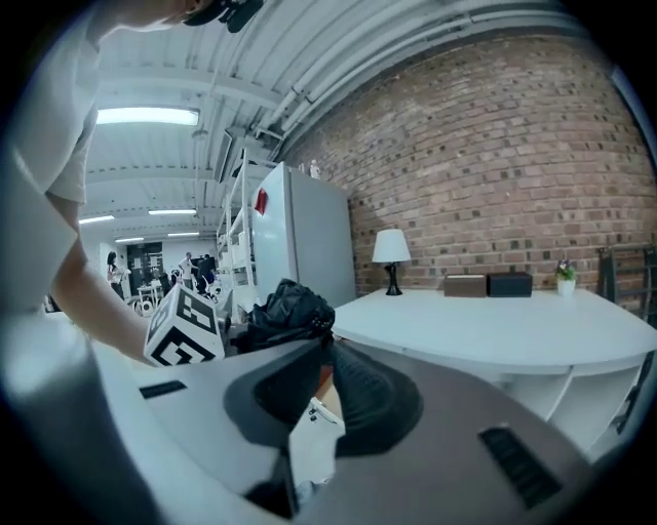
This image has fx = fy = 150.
| depth to the spot at <187, 266> | 433.1 centimetres |
| the spot at <323, 215> observed depth | 94.2 centimetres |
| the spot at <322, 264> z distance from camera | 91.7 centimetres |
| distance from camera to the spot at <422, 288> | 85.8 centimetres |
| the spot at <344, 269> distance from viewpoint | 106.9 centimetres |
| the spot at <229, 216> distance to camera | 181.2 centimetres |
| the spot at <462, 242> camera depth | 68.1 centimetres |
